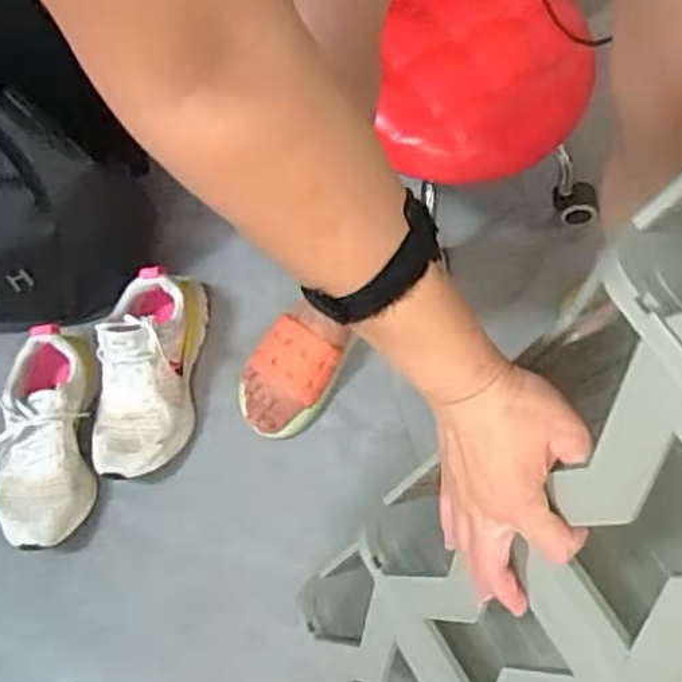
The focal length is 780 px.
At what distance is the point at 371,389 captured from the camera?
0.951 metres

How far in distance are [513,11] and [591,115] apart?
0.499 ft

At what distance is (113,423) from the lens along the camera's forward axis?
2.983 ft

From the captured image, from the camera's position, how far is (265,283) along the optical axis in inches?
40.51

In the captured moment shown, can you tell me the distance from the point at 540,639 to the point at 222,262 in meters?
0.624

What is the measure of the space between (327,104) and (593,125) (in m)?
0.676

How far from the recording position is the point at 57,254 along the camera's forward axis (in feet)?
3.156

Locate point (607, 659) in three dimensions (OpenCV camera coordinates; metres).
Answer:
(0.150, 0.180, 0.428)

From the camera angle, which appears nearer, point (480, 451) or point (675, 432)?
point (675, 432)

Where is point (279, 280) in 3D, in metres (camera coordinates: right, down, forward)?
(-0.079, -0.079, 1.031)

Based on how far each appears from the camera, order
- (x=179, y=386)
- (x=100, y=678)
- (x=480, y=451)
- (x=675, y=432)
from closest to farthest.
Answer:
(x=675, y=432) → (x=480, y=451) → (x=100, y=678) → (x=179, y=386)

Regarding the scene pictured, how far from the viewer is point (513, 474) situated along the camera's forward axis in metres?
0.423

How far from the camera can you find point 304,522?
91.9 cm

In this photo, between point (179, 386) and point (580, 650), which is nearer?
point (580, 650)

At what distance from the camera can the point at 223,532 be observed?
36.51 inches

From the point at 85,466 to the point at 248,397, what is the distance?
0.197 m

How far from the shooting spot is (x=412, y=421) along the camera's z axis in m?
0.944

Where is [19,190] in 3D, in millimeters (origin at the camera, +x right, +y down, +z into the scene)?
(-360, -170, 924)

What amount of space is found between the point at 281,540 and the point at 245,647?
0.121m

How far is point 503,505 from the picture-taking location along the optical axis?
16.76 inches

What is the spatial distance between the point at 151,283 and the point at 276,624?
417mm

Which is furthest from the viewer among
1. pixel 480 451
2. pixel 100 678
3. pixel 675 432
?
pixel 100 678

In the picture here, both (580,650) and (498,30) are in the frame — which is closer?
(580,650)
